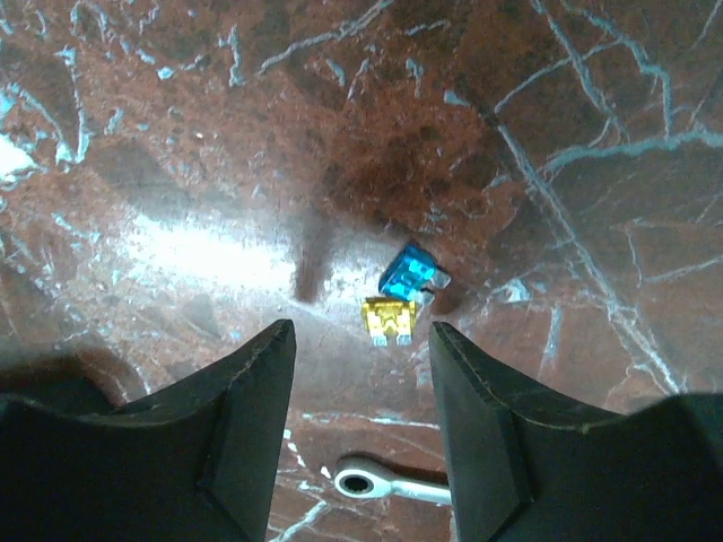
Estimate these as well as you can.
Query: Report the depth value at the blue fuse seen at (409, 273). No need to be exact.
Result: 15 cm
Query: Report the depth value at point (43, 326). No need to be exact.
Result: 18 cm
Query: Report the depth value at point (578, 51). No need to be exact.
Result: 11 cm
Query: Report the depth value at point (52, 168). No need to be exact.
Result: 14 cm
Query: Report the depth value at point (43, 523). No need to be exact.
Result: 4 cm
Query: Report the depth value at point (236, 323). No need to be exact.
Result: 17 cm
